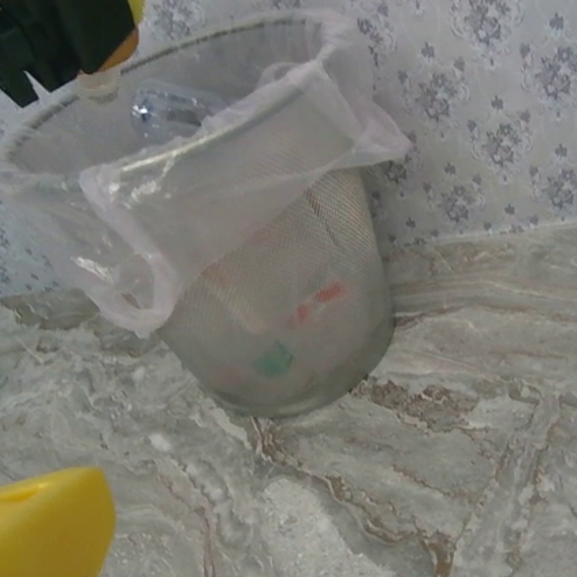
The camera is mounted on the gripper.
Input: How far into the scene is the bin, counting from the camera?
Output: It's roughly 0.395 m from the lens.
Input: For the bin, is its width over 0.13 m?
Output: Yes.
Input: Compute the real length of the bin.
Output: About 0.357 m, I think.
